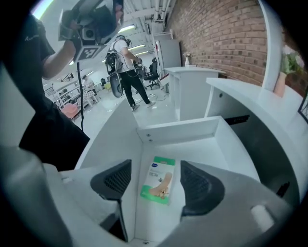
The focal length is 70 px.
Of pixel (130, 74) and pixel (211, 74), the camera is farther from pixel (130, 74).
Between pixel (153, 105) and pixel (159, 86), the one closer to the camera is pixel (153, 105).
In this image, the depth of pixel (157, 100) is roughly 6.4 ft.
Measured from the camera, pixel (125, 77) is 3.9 ft away.
Seen from the camera, pixel (169, 103) lies at a depth of 5.6 ft.
